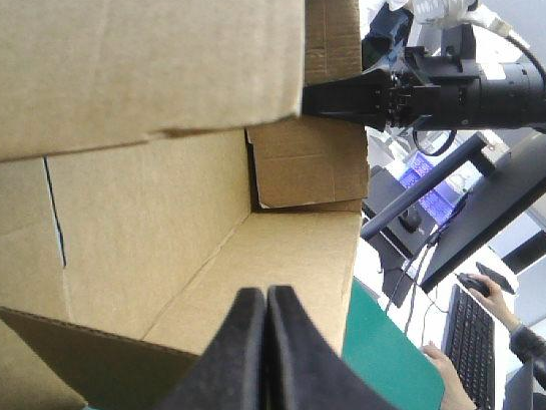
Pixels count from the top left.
(1) How far does the camera sit from the surface at x=493, y=333? In centimetres, please. Say it as you would aloud.
Solution: one hundred twenty-eight centimetres
(2) Distance of the surface at x=491, y=391 relative to the surface at x=313, y=391? In centimetres, please. Say it as you would aloud.
Solution: one hundred fourteen centimetres
(3) What's the camera's distance to the surface at x=500, y=349? In centimetres, please. Say it as you would aloud.
Solution: one hundred twenty-four centimetres
(4) Between the surface at x=313, y=391 and the surface at x=369, y=267, which is further from where the shot was taken?
Solution: the surface at x=369, y=267
(5) What's the depth of the surface at x=469, y=211 in this frame? In centimetres, please. Say it as you would aloud.
Solution: one hundred two centimetres
(6) What distance is the surface at x=410, y=296 from the camera at? In centimetres, please. Say it as you would aloud.
Solution: one hundred nine centimetres
(7) What's the range from the camera to the surface at x=491, y=391? In centimetres, please. Say it as you would aloud.
Solution: one hundred six centimetres
(8) Kindly provide the distance between the surface at x=369, y=267 and the surface at x=410, y=296. In centimetres, please. Say it as you would aloud.
Solution: twelve centimetres
